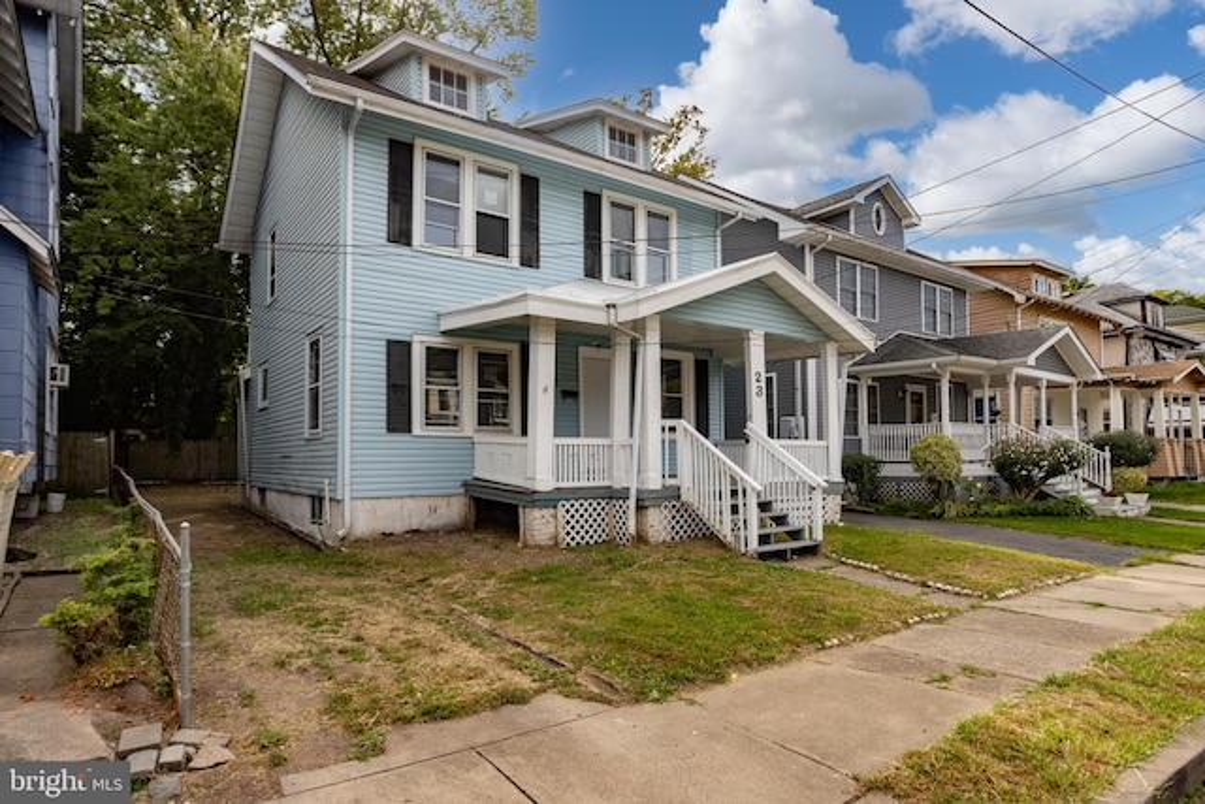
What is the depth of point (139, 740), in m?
3.48
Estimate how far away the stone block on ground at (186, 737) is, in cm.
355.7
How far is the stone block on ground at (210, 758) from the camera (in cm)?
340.4
